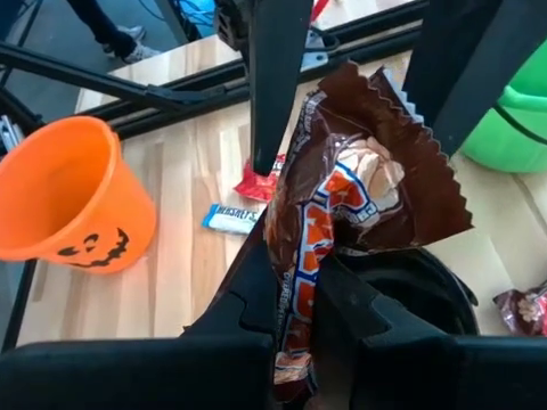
Depth to the dark brown candy bar at [351, 199], please. Measure in millimeters. No need to be exact. Write numbers in words.
Eighty-four millimetres
Give me the depth of pixel [300, 329]. Measure in millimeters. No need to be exact. Write numbers in words.
Eighty-three millimetres
checking depth order, pixel [350, 394] or pixel [511, 155] nearer the camera?
Pixel [350, 394]
What's the distance from my viewpoint to pixel [187, 289]? Measure in millimeters. No need to be exact. Write numbers in words.
Four hundred eleven millimetres
Is pixel [83, 48] nearer than 2000 millimetres to the camera or not?
No
Tell me the distance from the viewpoint to pixel [120, 33]. Measure in millimeters. No need to be exact. Write numbers in words.
Two thousand one hundred seventy-three millimetres
How distant is pixel [187, 289] from the dark brown candy bar at [351, 199]? Measure in millimeters. No need to be exact. Write numbers in words.
Three hundred fifty-nine millimetres
What's the distance to pixel [71, 360] from the camera position? Measure in millimeters. No need to be exact. Write numbers in words.
Thirty-four millimetres
